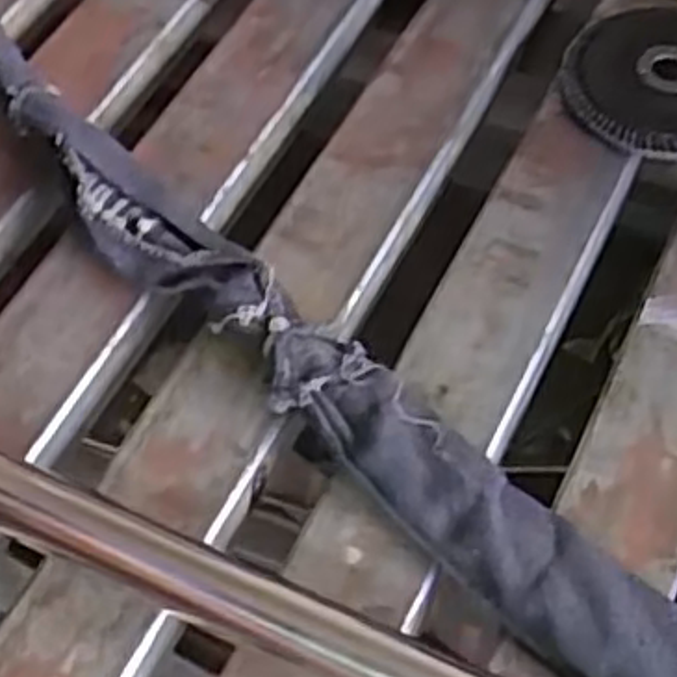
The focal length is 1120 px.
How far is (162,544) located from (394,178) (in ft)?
0.619

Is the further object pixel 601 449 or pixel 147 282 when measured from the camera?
pixel 147 282

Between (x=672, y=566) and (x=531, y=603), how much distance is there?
0.054m

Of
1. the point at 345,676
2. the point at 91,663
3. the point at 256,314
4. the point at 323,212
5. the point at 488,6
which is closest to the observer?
the point at 345,676

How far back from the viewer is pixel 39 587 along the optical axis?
38.5 cm

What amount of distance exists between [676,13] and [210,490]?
0.296 meters

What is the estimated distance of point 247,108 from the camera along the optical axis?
1.645 feet

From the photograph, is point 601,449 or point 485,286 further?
point 485,286

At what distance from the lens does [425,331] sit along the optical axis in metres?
0.428

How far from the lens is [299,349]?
40.2 cm

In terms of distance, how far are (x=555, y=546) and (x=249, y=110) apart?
0.245m

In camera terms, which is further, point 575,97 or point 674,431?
point 575,97

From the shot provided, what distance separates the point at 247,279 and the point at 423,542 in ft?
0.388

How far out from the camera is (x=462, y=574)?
0.367 meters

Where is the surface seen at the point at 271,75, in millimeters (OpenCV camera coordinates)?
(-30, -118, 508)

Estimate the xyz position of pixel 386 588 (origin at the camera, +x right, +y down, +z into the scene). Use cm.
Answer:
(1.6, 8.4, 37.5)

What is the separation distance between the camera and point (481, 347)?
42.1 centimetres

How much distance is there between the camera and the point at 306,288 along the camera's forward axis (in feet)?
1.481

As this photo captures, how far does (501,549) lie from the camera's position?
0.359m

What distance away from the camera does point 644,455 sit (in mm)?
392

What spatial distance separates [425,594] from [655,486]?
0.294 ft

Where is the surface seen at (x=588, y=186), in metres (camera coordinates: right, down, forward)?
(0.102, -0.062, 0.455)

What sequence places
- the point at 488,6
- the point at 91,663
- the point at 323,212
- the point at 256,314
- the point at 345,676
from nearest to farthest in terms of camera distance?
the point at 345,676
the point at 91,663
the point at 256,314
the point at 323,212
the point at 488,6
